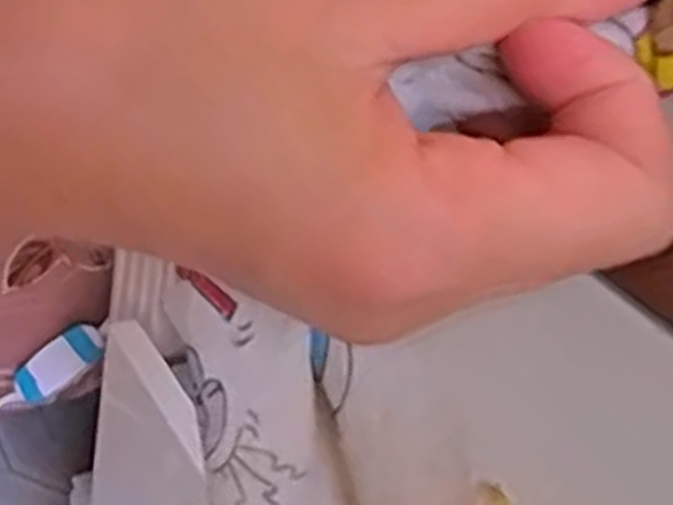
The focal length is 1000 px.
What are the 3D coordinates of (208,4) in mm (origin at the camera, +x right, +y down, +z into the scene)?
(-23, -43, 172)

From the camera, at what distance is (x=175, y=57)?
0.548ft

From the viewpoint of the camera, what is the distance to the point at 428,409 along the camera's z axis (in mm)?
249

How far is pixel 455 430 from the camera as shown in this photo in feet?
0.812

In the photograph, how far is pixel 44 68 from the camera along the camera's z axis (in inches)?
6.60

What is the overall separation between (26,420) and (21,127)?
573 millimetres

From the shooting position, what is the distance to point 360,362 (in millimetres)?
254

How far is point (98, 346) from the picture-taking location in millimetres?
547

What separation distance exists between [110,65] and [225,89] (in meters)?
0.020

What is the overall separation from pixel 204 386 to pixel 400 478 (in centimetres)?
4.9

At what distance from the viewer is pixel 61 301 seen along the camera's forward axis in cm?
54.3

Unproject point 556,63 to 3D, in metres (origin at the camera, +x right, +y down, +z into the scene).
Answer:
(0.039, -0.036, 0.202)

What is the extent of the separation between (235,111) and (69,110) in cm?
2.9

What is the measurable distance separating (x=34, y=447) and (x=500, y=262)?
0.578 m

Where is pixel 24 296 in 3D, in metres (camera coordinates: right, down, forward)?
(-0.169, 0.026, 0.529)

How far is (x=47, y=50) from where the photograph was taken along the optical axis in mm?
168

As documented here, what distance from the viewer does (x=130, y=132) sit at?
169 millimetres
